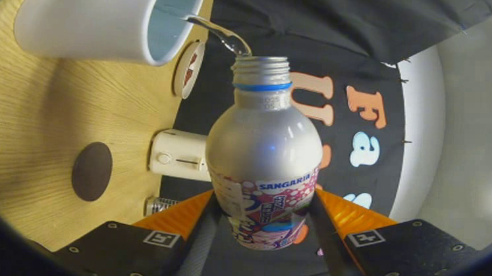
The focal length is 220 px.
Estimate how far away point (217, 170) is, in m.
0.105
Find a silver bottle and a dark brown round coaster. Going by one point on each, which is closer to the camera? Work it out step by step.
Silver bottle: at (263, 141), depth ≈ 9.6 cm
Dark brown round coaster: at (93, 162), depth ≈ 18.3 cm
Compare the depths: 9.6 < 18.3
Answer: silver bottle
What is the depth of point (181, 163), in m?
0.476
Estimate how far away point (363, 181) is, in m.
0.925
